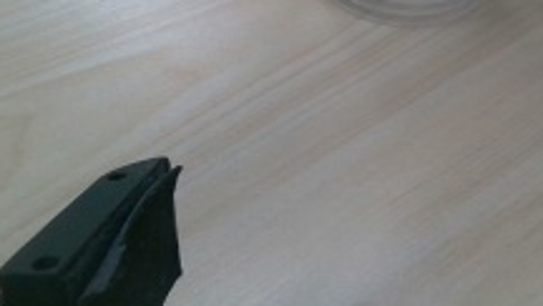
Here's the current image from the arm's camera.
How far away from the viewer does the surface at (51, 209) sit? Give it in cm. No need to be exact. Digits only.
16
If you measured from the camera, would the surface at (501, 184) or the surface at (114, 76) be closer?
surface at (501, 184)
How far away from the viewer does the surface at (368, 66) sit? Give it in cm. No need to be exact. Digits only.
19
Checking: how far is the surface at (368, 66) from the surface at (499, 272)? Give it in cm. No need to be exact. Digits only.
8
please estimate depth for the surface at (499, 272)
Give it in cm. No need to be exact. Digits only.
14
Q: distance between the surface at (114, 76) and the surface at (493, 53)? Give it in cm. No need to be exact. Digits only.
14
